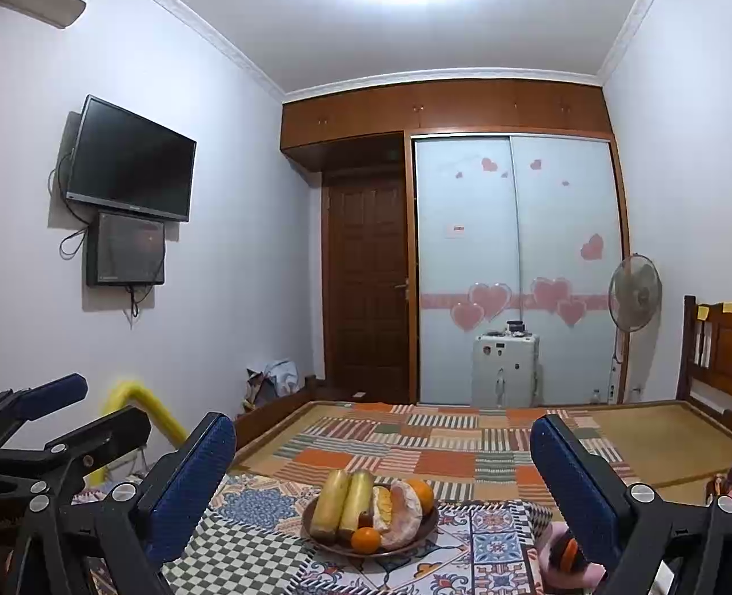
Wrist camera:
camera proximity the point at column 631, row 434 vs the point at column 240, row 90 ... the point at column 631, row 434
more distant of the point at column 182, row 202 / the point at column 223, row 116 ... the point at column 223, row 116
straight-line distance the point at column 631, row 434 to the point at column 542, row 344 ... 1.17 m
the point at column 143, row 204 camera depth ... 1.28 m
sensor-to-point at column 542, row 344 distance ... 2.10 m
